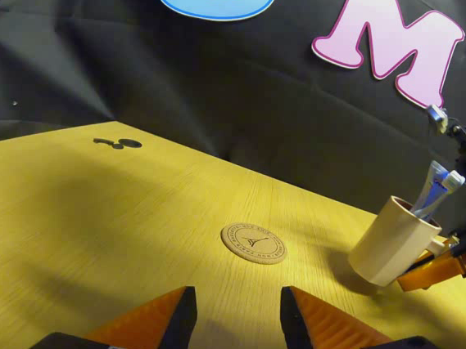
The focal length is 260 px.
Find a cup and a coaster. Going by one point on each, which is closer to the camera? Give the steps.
Cup: pixel (390, 252), depth ≈ 26.4 cm
Coaster: pixel (254, 242), depth ≈ 33.9 cm
Depths: 26.4 < 33.9
Closer to the camera: cup
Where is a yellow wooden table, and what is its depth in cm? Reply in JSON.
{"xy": [32, 234], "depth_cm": 18.9}
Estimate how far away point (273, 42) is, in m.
0.503
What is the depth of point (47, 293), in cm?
14.1
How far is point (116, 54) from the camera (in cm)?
53.5
